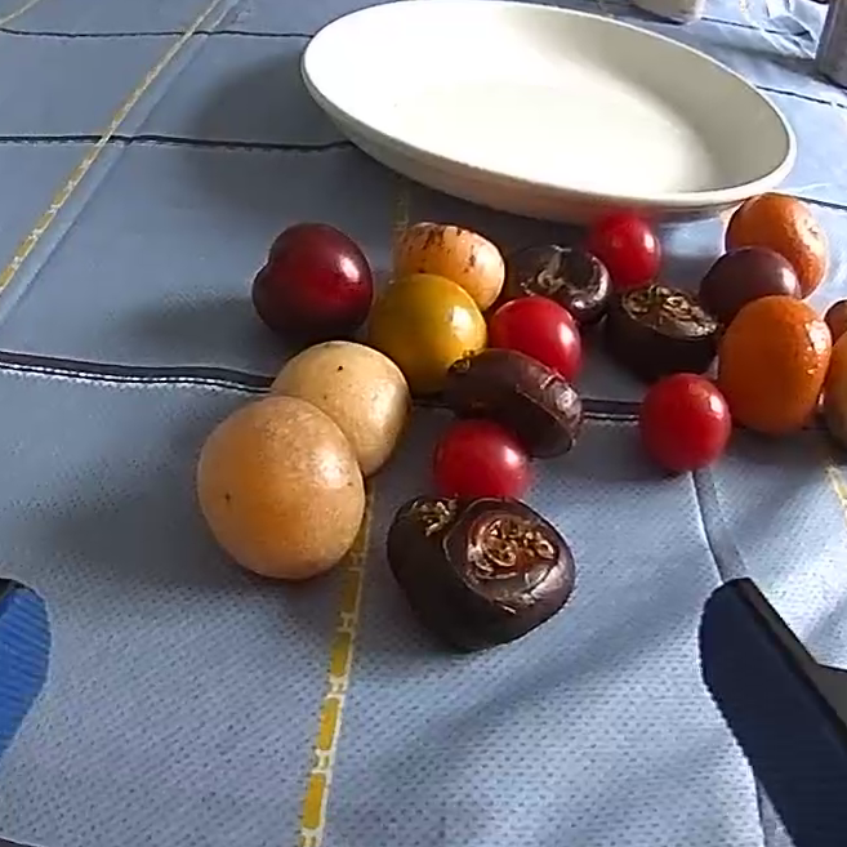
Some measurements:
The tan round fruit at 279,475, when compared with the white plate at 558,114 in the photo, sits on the left.
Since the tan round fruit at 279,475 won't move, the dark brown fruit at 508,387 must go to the left in the image to meet it.
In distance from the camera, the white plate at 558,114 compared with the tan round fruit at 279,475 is farther.
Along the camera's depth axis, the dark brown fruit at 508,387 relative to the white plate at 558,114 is closer.
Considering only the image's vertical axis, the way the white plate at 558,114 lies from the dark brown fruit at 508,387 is up.
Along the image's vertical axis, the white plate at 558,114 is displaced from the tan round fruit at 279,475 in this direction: up.
